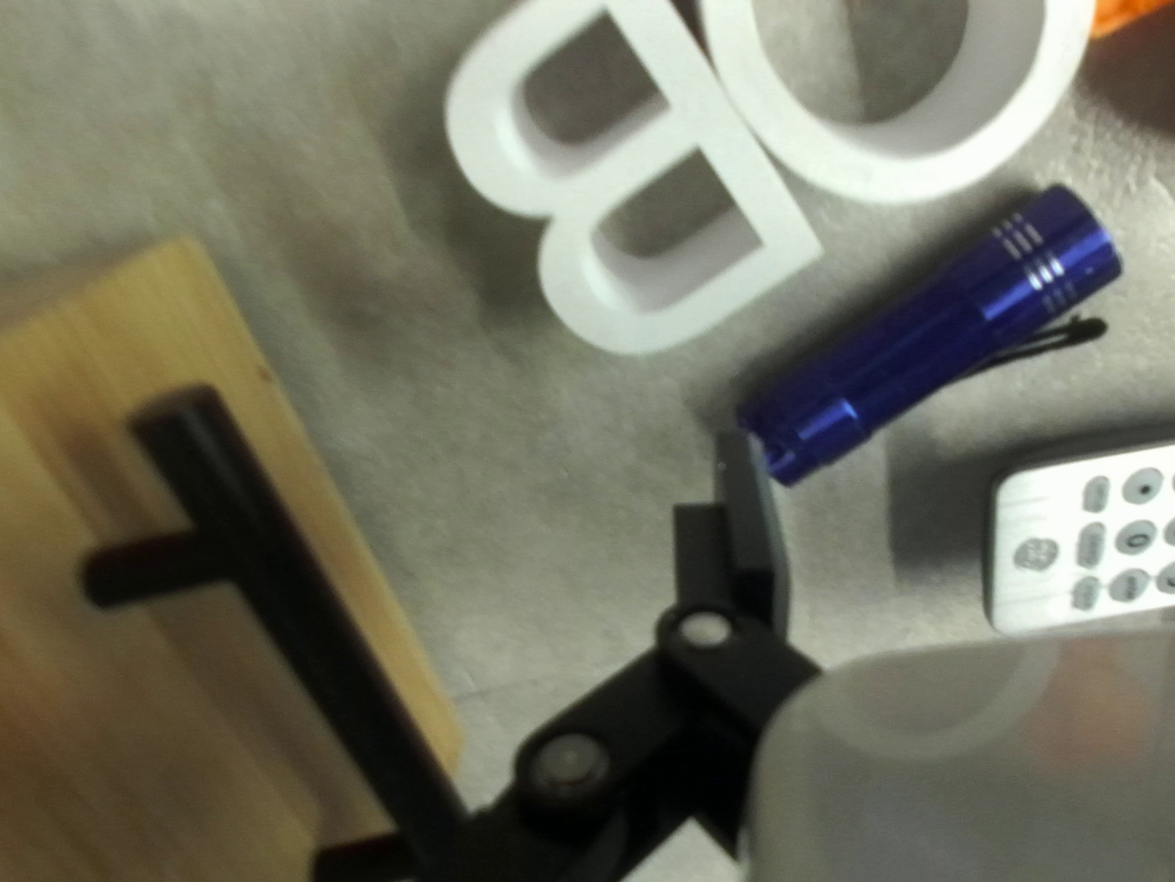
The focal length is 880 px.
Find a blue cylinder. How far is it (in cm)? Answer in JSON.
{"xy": [1047, 260], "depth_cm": 18.4}
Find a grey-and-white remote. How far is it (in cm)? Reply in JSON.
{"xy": [1112, 530], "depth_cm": 20.9}
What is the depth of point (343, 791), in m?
0.19
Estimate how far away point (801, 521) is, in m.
0.24
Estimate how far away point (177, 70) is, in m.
0.18
